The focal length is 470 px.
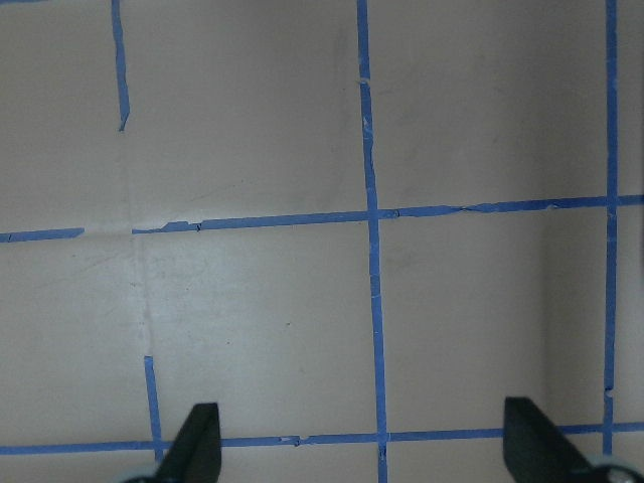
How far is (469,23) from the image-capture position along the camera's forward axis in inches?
16.61

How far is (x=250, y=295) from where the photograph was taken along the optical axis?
1.500 feet

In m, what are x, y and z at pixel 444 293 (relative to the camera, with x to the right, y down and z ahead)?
(0.116, 0.049, 0.449)

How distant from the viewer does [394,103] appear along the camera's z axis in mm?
432

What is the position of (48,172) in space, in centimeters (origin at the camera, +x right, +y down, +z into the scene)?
(-26.6, -6.8, 45.1)

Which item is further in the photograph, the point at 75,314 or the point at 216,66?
the point at 75,314

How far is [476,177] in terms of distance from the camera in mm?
436

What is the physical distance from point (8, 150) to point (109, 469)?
13.27 inches

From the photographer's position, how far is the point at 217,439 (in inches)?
5.63

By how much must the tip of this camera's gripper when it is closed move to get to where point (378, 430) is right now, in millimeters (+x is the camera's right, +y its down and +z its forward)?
(43, 130, 306)

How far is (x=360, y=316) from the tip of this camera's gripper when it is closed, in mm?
296

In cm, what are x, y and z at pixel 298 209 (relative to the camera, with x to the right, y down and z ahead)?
(-2.4, -3.1, 44.6)

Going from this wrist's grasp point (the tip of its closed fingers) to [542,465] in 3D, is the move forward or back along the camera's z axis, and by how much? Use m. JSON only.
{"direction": "back", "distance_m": 0.041}

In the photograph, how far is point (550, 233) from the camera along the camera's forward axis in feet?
1.439

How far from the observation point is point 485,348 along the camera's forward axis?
45.2cm

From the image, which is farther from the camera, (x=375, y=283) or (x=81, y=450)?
(x=81, y=450)

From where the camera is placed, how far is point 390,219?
1.456 feet

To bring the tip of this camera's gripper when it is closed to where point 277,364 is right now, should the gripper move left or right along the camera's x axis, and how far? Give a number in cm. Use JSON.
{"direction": "left", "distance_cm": 5.8}

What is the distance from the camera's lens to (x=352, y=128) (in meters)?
0.436

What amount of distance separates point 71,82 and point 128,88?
55mm

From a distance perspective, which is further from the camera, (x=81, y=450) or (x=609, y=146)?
(x=81, y=450)

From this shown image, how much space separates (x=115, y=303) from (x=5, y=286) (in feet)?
0.370

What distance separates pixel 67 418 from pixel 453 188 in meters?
0.451

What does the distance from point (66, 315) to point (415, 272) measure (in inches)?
13.70

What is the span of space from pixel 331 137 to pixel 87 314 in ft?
0.979
